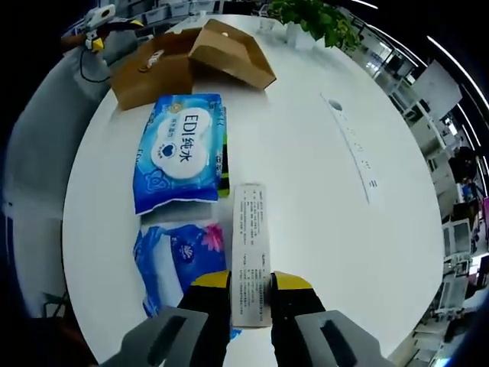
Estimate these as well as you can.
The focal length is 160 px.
Operator: What's the camera depth reading for the narrow white printed pack at pixel (x=250, y=245) in mm? A rough figure will do. Answer in a sentence.
Robot: The camera's distance to the narrow white printed pack at pixel (x=250, y=245) comes out to 116mm.
Operator: Between the thin white strip and the blue flowered soft pack at pixel (x=179, y=260), what's closest to the camera? Answer in a sentence.
Robot: Of the blue flowered soft pack at pixel (x=179, y=260) and the thin white strip, the one nearer the lens is the blue flowered soft pack.
Operator: Give your best guess for how wide the narrow white printed pack at pixel (x=250, y=245) is. I need it in mm. A rough figure will do. Answer in a sentence.
Robot: To grasp the narrow white printed pack at pixel (x=250, y=245), the gripper must open about 27mm.
Operator: Let me know the depth of the blue wet-wipe pack at pixel (x=179, y=153). I need it in mm. A rough figure will do. Answer in a sentence.
Robot: The camera is separated from the blue wet-wipe pack at pixel (x=179, y=153) by 171mm.
